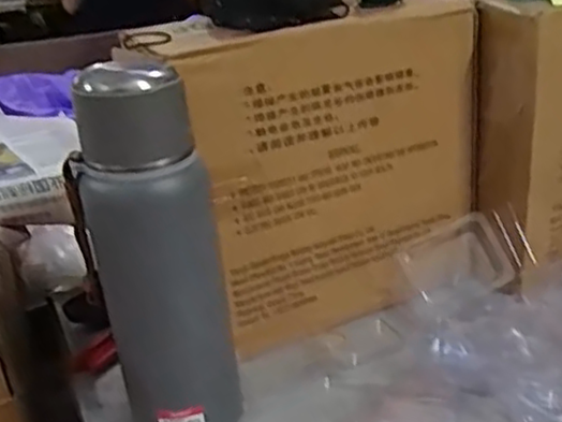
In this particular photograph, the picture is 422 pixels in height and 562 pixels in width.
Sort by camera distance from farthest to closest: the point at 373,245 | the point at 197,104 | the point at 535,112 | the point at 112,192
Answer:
the point at 373,245, the point at 535,112, the point at 197,104, the point at 112,192

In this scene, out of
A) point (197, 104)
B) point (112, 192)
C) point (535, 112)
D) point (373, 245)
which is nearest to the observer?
point (112, 192)

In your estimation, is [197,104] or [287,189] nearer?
[197,104]

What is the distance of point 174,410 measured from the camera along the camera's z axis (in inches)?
21.54

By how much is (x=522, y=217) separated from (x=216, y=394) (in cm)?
32.5

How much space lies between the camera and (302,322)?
26.67 inches

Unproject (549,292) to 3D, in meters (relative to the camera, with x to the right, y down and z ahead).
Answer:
(0.246, 0.074, 0.649)

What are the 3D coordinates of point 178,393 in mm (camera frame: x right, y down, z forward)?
(-75, 136, 559)

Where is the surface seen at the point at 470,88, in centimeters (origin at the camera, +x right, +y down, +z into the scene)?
(17.6, -11.4, 67.6)

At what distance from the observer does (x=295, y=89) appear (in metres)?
0.598

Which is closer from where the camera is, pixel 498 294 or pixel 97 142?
pixel 97 142

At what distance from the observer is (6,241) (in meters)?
0.613

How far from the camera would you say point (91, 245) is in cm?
54.3

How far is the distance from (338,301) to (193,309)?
0.187m

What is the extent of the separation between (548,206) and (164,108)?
1.270 ft

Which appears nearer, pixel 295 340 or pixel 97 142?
pixel 97 142

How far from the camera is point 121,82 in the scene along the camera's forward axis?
46.3cm

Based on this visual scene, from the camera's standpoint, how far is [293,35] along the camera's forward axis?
0.587m

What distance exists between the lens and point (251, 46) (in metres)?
0.573

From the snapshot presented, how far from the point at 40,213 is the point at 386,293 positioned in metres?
0.313

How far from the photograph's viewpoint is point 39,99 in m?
1.236

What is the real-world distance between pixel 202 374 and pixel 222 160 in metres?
0.164

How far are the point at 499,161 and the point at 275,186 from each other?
0.222 m
